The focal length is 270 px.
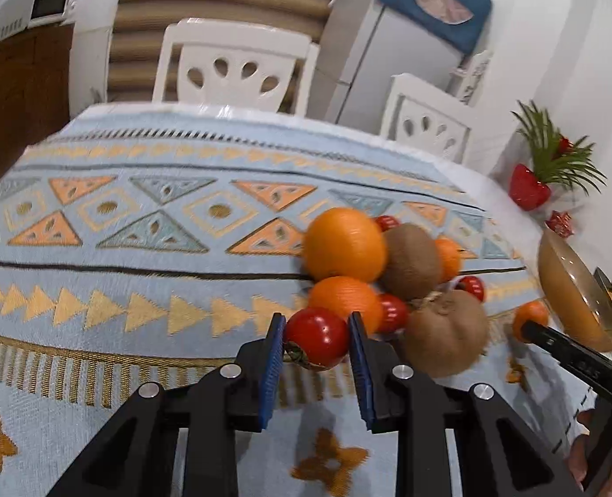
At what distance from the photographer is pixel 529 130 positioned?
0.554 metres

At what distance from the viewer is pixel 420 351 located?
0.470 ft

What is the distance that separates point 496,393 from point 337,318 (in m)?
0.072

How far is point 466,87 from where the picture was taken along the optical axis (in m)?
0.744

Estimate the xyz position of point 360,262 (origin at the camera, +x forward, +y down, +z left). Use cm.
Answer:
(16.6, 0.8, -3.3)

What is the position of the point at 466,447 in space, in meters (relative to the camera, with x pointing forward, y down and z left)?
(0.051, 0.056, -0.045)

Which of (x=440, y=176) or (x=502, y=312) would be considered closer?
(x=502, y=312)

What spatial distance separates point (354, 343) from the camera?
0.326 feet

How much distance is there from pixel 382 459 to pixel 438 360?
6.7 centimetres

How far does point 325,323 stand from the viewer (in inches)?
4.25

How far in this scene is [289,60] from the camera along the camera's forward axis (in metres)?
0.532

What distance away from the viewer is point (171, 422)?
0.061 m

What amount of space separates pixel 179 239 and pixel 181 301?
0.173ft

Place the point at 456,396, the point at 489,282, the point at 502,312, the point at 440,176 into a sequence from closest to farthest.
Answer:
the point at 456,396, the point at 502,312, the point at 489,282, the point at 440,176

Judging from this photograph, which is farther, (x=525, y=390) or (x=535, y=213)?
(x=535, y=213)

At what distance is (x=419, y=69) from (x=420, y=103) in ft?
1.772

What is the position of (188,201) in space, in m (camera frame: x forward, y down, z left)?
(0.212, -0.039, 0.099)

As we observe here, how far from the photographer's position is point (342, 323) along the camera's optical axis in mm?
113

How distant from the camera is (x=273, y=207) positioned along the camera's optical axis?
238mm

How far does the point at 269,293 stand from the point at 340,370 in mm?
67

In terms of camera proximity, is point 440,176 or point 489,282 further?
point 440,176

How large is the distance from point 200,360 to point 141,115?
384mm

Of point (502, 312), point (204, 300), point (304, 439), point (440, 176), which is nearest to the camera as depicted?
point (304, 439)
